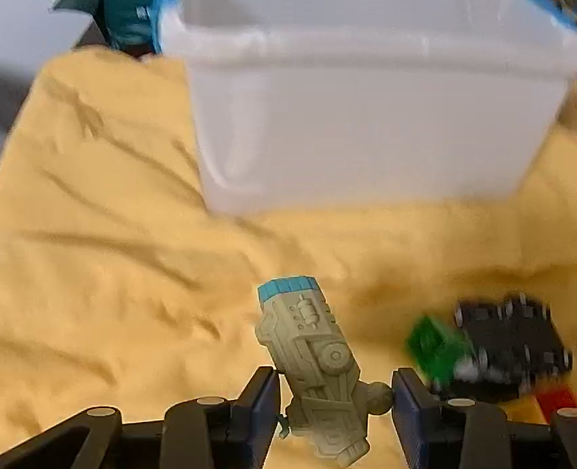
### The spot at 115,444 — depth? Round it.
9 cm, roughly.

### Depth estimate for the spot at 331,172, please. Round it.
Approximately 32 cm.

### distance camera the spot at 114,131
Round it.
Roughly 40 cm from the viewpoint.

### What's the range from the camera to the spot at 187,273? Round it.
It's roughly 28 cm from the lens.

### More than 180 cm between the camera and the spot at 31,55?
no

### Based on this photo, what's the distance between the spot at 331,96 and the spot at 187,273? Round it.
approx 13 cm

